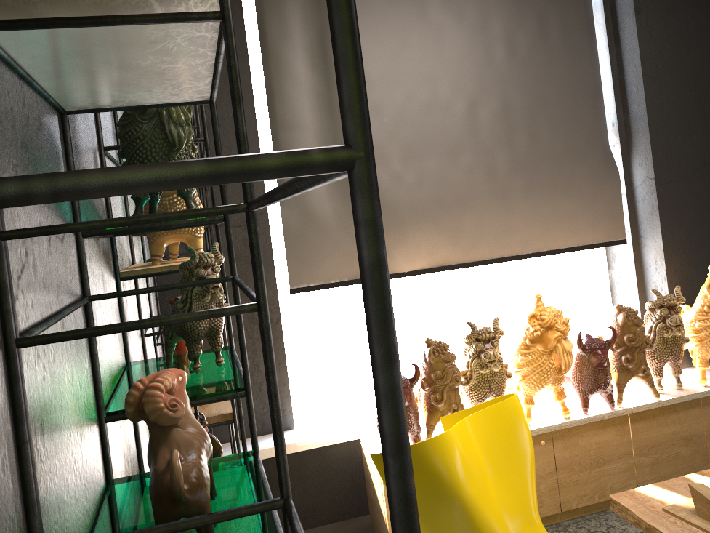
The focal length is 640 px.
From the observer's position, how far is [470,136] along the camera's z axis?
3813 mm

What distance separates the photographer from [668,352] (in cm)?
350

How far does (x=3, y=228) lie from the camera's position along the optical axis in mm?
672

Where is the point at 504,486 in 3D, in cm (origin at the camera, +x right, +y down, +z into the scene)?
(57, 83, 251)

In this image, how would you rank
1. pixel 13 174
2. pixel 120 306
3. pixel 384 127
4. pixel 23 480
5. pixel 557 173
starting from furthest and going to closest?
pixel 557 173 > pixel 384 127 > pixel 120 306 > pixel 13 174 > pixel 23 480

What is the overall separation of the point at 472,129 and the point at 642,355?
1565 millimetres

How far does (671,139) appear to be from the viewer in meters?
3.90

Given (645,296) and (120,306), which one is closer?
(120,306)

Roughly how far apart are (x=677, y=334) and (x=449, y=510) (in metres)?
1.86

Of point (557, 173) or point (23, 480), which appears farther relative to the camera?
point (557, 173)

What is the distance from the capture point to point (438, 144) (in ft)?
12.3

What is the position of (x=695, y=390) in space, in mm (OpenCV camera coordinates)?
(1839, 664, 3548)

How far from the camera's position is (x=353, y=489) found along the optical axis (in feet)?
12.2

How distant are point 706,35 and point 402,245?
7.70 feet

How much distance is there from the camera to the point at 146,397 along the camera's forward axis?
3.08 ft

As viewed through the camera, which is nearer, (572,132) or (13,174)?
(13,174)

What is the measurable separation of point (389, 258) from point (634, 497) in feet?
5.50

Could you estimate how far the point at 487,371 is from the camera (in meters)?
3.19

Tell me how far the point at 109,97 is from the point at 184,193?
1.07ft

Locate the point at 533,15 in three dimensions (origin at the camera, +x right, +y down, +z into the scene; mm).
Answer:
(1103, -1550, 3879)

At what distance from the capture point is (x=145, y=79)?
3.18 feet

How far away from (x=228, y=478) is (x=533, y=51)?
11.5ft

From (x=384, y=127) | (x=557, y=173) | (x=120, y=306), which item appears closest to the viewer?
(x=120, y=306)
